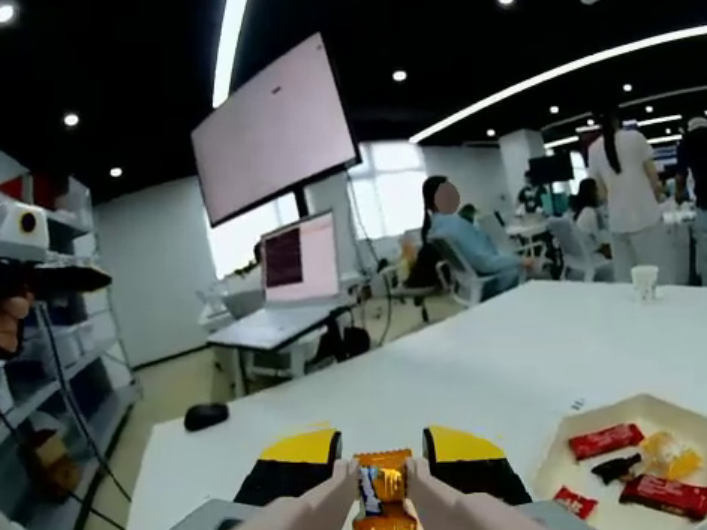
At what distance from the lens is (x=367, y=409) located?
1.523ft

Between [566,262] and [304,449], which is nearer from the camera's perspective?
[304,449]

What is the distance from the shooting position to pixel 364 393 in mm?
523

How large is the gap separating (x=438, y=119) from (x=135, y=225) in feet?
16.193

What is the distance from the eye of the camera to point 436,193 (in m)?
1.872

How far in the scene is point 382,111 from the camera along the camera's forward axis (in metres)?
4.439

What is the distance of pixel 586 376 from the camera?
0.355 m

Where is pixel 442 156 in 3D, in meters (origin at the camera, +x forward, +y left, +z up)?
(5.567, -1.639, 2.069)

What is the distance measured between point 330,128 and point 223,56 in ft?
6.415

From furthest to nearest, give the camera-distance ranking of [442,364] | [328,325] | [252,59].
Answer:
[252,59] > [328,325] > [442,364]

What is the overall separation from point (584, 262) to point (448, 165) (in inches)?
171.22

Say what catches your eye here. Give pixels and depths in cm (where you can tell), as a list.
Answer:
- orange-wrapped snack (382,493): 9.5 cm
- white table (529,360): 46.8 cm
- hexagonal tray (700,503)

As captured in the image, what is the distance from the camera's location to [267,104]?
2.365 feet

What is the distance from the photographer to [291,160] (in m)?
0.727

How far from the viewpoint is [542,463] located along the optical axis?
210 millimetres

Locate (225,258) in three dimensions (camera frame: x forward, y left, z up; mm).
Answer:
(4305, 1844, 112)

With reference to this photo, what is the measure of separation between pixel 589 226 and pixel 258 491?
2288 mm

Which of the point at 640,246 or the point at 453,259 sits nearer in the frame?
the point at 640,246
